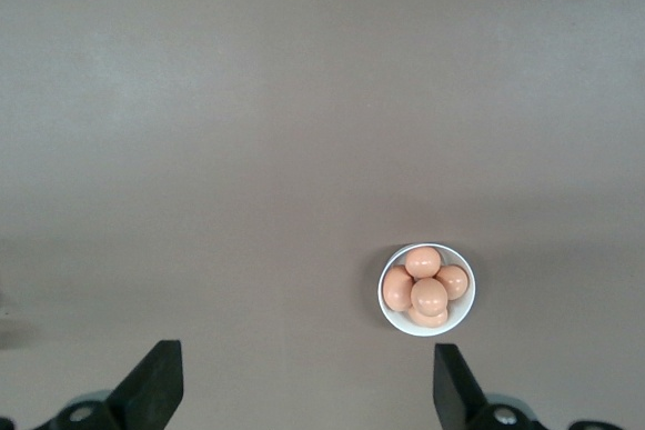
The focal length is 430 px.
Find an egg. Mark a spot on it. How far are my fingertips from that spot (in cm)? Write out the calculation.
Where the fingertips would meet: at (311, 352), depth ≈ 16.4 cm
Egg: at (452, 277), depth ≈ 51.4 cm
Ahead = object depth − fingertip depth = 51.4 − 16.4 = 35.0 cm
Right of the fingertips ≈ 14.5 cm
Down from the fingertips ≈ 3.7 cm
Total distance = √(ahead² + right² + down²) = √(35.0² + 14.5² + 3.7²) = 38.1 cm
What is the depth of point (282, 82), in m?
0.521
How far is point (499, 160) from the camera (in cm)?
54.0
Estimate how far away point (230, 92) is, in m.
0.522
